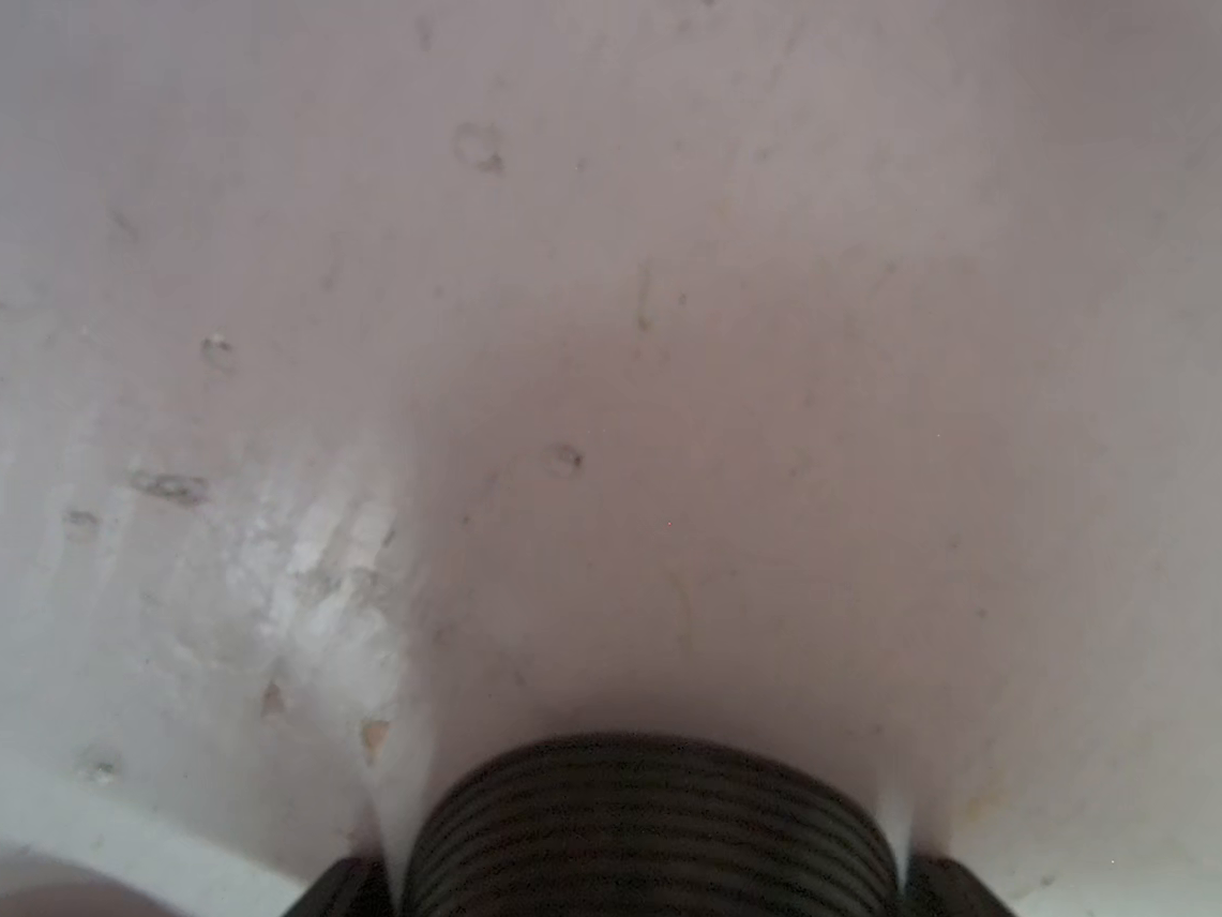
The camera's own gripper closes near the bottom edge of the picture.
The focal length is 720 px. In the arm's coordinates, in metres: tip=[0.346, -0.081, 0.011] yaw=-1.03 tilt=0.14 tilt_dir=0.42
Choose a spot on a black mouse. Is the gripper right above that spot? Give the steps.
Black mouse: at (643, 866)
Spot straight below the gripper: (639, 892)
Error right in the image ≈ 0.000 m
Error up in the image ≈ 0.017 m
Image right, in the arm's axes = (cos(yaw), sin(yaw)) = (cos(-1.03), sin(-1.03)) = (0.515, -0.857)
Image up, in the arm's axes = (-sin(yaw), cos(yaw)) = (0.857, 0.515)
Move = error right · image right + error up · image up = 0.000 · (0.515, -0.857) + 0.017 · (0.857, 0.515) = (0.015, 0.009) m
New position = tip + move = (0.346, -0.081) + (0.015, 0.009) = (0.361, -0.072) m
Length of the move = √(0.015² + 0.009²) = 0.017 m
Lined up (within 0.02 m)? 0.017 < 0.02, so yes
